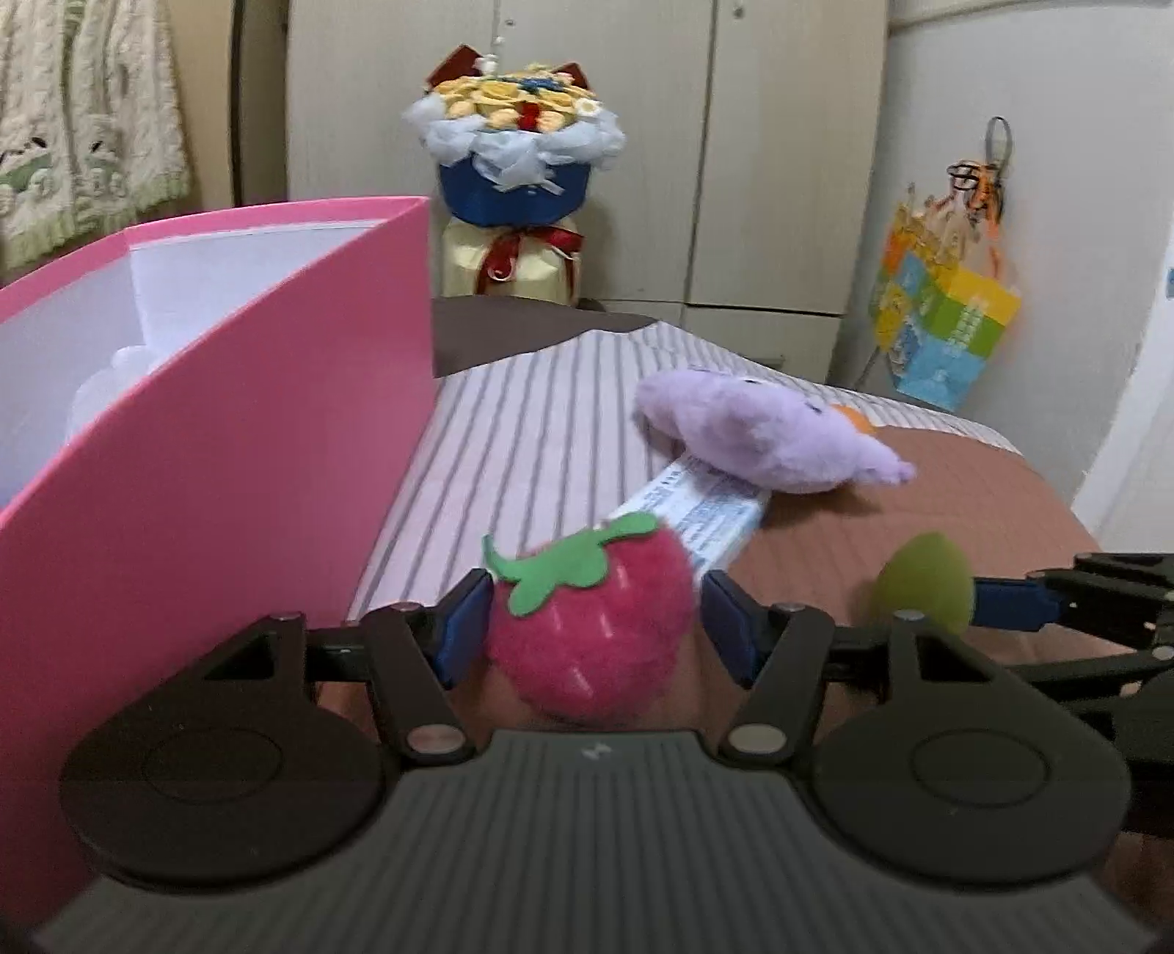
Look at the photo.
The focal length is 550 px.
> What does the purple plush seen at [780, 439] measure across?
Something like 3.8 centimetres.
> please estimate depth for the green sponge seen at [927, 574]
Around 15.2 centimetres.
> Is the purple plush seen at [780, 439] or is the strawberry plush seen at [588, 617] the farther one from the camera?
The purple plush is further.
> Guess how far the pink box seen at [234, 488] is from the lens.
Estimated at 9.8 centimetres.
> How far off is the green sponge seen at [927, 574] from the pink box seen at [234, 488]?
It's about 19.5 centimetres.
